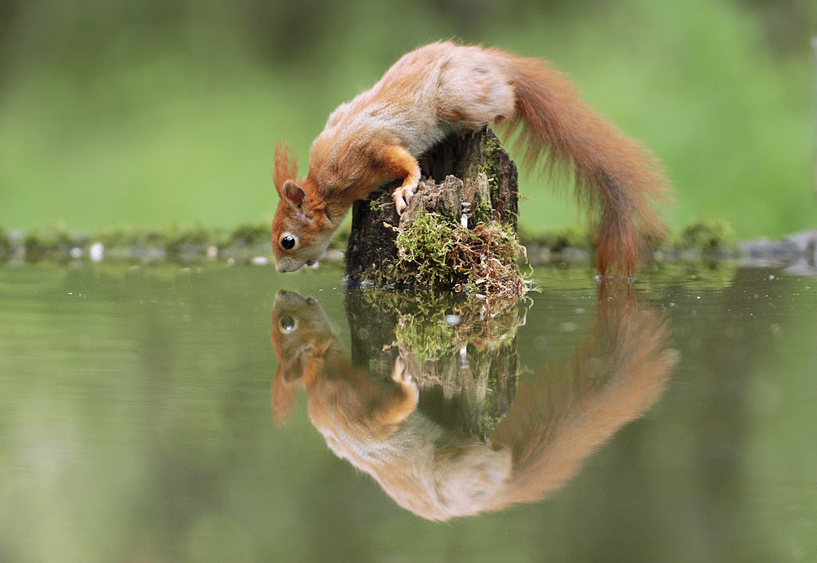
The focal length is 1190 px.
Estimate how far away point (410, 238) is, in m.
0.751
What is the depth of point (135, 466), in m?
0.454
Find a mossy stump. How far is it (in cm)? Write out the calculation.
Pixel: (443, 223)
Edges: (349, 277), (516, 181)
Size in pixels = √((516 − 349)² + (277 − 181)²) = 193 px
Physical size ≈ 12.5 cm
Depth = focal length × physical size / size in pixels = 1190 × 12.5 / 193 = 77.1 cm
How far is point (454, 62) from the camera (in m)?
0.779
